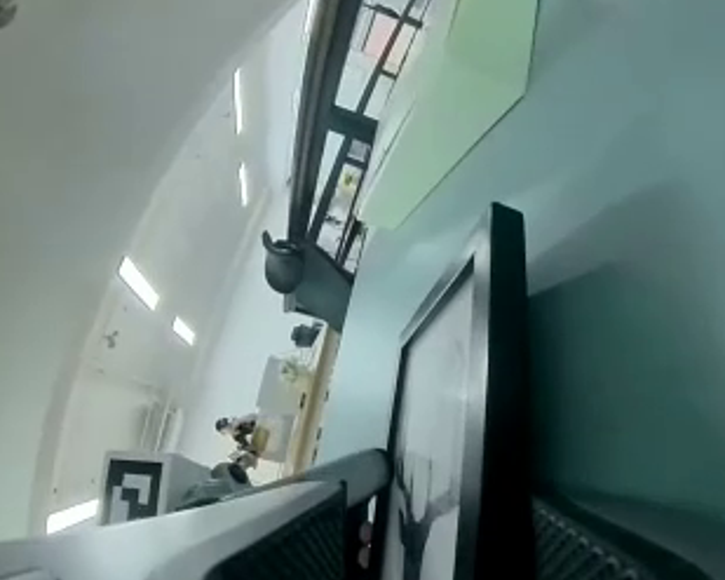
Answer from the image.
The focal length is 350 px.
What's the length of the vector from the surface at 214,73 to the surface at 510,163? 319.9 cm
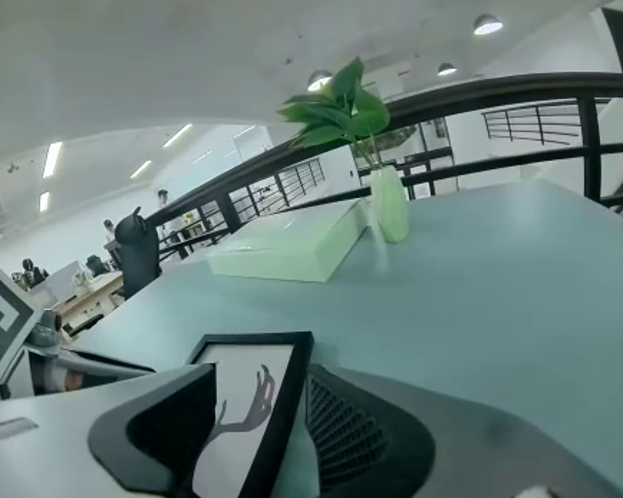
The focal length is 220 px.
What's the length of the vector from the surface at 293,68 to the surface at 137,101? 311.8 cm
